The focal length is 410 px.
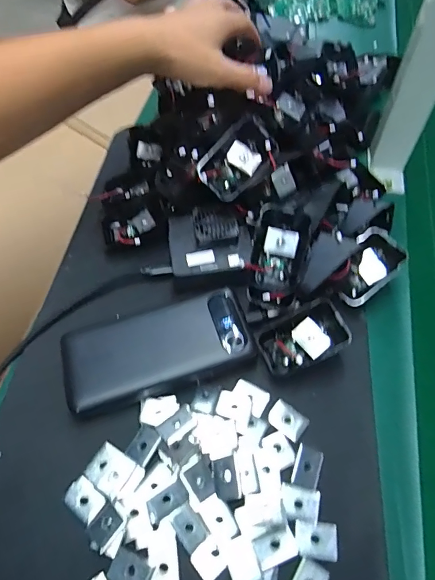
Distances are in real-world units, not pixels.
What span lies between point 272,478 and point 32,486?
0.179 m

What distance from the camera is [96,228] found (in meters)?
0.430

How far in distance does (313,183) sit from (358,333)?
144mm

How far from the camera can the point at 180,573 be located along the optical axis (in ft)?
0.885

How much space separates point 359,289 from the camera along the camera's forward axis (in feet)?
1.252

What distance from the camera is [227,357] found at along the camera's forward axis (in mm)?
334

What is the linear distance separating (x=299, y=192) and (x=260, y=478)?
0.252 m

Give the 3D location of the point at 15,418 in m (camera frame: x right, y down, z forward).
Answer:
(-0.165, 0.104, 0.333)

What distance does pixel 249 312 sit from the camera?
0.366 meters

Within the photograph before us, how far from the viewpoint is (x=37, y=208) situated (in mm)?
568

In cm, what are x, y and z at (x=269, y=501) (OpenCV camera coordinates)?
(3.7, 15.0, 29.0)

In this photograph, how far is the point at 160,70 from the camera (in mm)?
365

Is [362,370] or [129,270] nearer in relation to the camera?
[362,370]

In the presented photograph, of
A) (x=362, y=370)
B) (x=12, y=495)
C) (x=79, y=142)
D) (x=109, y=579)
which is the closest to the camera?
(x=109, y=579)

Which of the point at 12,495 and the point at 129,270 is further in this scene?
the point at 129,270

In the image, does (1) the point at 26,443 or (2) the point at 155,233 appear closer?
(1) the point at 26,443

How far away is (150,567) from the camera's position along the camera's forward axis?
26.8 centimetres

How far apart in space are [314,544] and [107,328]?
0.226 m

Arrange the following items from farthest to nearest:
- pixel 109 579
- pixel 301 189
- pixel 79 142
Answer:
1. pixel 79 142
2. pixel 301 189
3. pixel 109 579

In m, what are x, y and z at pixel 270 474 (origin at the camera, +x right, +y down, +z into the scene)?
(0.038, 0.135, 0.299)

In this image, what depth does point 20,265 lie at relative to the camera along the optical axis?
54.3 centimetres

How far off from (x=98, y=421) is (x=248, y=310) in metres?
0.156

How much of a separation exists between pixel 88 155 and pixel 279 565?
0.560 metres
